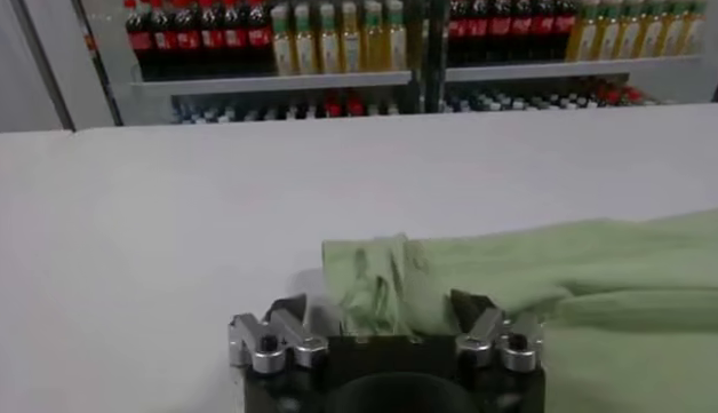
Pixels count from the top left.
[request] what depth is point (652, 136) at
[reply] Approximately 0.483 m.
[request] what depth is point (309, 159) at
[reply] Approximately 0.445 m.
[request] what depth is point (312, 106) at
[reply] Approximately 1.387 m.
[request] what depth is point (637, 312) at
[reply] Approximately 0.239 m.
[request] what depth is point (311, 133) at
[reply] Approximately 0.519 m.
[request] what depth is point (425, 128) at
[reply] Approximately 0.526 m.
